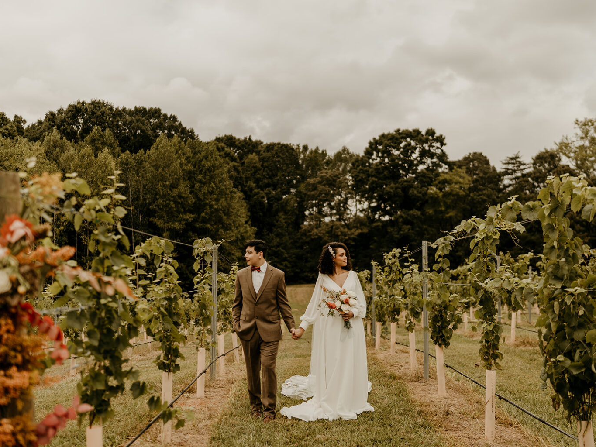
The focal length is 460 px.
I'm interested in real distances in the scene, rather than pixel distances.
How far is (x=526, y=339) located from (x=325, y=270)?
830 cm

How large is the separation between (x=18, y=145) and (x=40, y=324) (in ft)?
88.3

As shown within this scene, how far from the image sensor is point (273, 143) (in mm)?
44544

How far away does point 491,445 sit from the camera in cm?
458

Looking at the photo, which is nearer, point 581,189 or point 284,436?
point 581,189

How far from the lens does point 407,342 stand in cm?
1317

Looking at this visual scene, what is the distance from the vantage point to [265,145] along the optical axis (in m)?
44.7

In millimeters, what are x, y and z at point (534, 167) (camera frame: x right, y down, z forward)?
(19690, -4669, 38208)

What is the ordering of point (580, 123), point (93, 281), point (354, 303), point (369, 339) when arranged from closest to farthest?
1. point (93, 281)
2. point (354, 303)
3. point (369, 339)
4. point (580, 123)

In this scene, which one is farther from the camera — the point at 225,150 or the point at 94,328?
the point at 225,150

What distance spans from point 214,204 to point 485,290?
2635cm

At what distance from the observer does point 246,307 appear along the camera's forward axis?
5675 mm

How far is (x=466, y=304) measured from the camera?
6.97 meters

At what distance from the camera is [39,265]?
203 cm

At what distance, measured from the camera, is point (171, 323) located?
449 cm

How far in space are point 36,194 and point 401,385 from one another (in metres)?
6.41

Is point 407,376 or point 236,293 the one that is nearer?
point 236,293

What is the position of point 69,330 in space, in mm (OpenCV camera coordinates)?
(-4613, 2162, 9422)

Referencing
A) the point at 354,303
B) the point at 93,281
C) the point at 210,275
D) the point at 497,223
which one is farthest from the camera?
the point at 210,275

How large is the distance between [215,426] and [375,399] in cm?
228

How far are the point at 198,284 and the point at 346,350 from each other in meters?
2.55

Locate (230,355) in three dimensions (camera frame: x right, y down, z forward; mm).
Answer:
(-1655, 3245, 11373)

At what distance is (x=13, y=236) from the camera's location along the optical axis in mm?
1891
